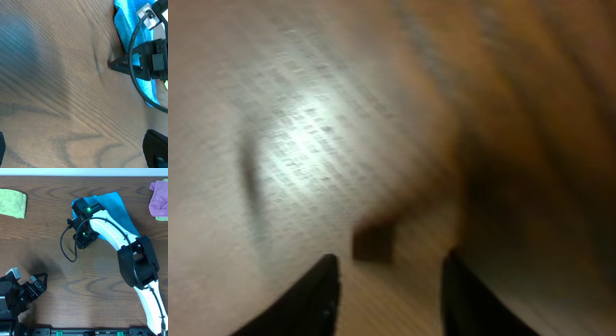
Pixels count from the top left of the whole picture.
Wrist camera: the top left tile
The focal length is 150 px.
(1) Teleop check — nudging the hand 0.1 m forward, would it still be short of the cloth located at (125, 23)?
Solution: yes
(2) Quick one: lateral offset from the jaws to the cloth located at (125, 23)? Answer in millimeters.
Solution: right by 122 mm
